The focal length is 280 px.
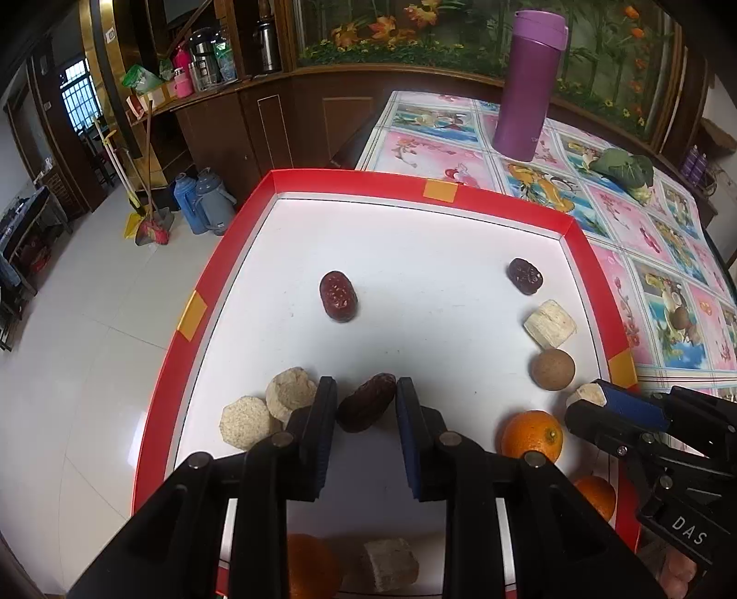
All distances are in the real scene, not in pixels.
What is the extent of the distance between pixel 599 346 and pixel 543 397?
0.067 m

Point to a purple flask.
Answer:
(532, 88)

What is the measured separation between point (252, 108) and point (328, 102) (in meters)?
0.332

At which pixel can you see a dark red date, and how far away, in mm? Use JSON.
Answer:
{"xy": [366, 402], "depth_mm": 113}

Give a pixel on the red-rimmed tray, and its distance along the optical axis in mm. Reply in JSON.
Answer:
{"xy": [350, 178], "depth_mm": 197}

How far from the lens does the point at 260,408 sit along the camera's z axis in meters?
0.115

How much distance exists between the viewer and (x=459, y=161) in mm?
278

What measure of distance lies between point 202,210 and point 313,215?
136.8 centimetres

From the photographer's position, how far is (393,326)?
15.3cm

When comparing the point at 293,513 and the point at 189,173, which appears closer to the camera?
the point at 293,513

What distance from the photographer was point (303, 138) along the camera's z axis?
3.817 ft

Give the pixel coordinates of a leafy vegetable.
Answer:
(624, 171)

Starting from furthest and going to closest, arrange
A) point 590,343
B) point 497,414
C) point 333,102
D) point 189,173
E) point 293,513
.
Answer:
1. point 189,173
2. point 333,102
3. point 590,343
4. point 497,414
5. point 293,513

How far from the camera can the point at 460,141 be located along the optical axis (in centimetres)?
31.0

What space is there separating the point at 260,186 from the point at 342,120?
115.0 centimetres

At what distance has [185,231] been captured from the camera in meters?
1.397

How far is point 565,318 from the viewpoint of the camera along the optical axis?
0.429 ft

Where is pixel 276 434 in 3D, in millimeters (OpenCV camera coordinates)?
(-27, 38, 78)

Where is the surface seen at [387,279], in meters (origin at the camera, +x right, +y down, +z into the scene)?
(0.013, -0.019, 0.170)

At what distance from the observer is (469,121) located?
0.351 m

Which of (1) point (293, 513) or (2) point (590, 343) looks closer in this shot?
(1) point (293, 513)
